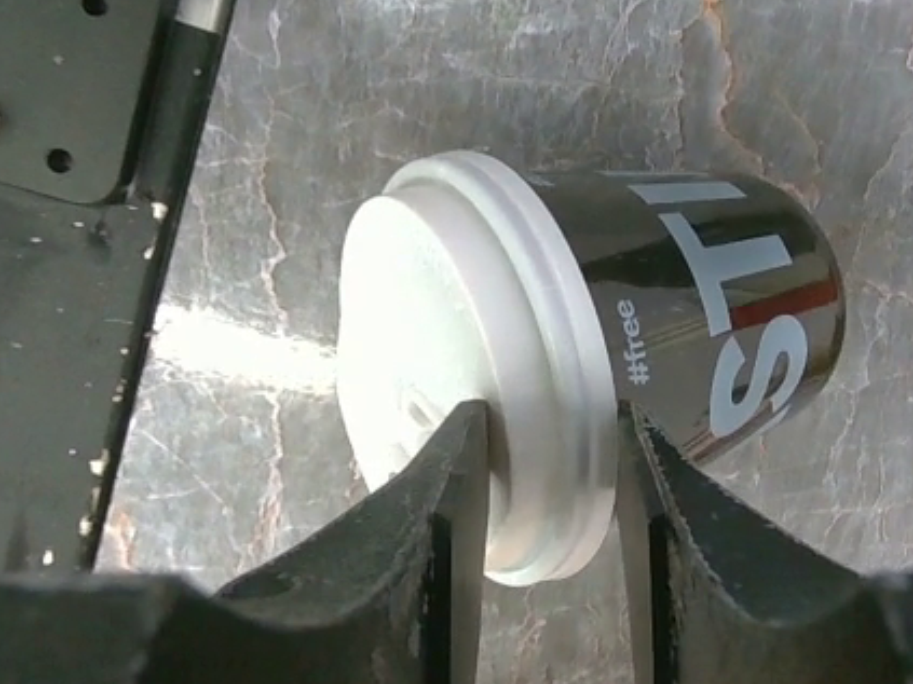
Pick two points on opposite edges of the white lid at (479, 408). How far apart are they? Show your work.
Actual size ≈ 8.2 cm
Edges: (429, 157), (514, 582)
Apparent size = √((514 − 429)² + (582 − 157)²) = 433 px
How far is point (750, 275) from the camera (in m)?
0.175
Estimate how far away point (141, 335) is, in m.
0.233
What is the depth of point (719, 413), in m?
0.170
